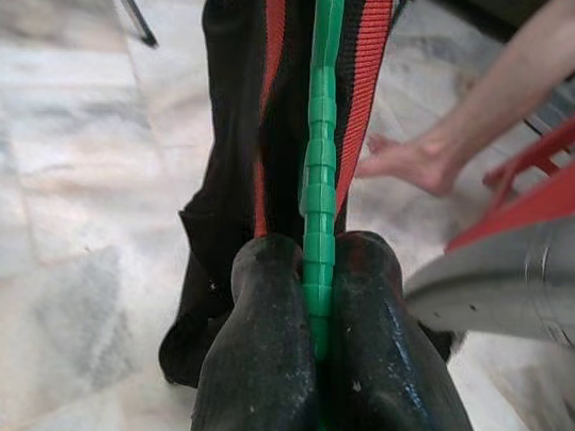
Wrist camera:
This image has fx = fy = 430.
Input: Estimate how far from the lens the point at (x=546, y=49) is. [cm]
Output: Roughly 69.0cm from the viewpoint.
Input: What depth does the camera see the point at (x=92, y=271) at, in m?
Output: Somewhere near 0.761m.
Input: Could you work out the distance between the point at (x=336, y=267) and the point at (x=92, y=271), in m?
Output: Approximately 0.776m.
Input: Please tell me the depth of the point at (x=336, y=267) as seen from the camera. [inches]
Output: Roughly 3.2in from the viewpoint.
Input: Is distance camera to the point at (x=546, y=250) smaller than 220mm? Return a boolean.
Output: false
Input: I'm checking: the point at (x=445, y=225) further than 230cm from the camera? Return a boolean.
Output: false
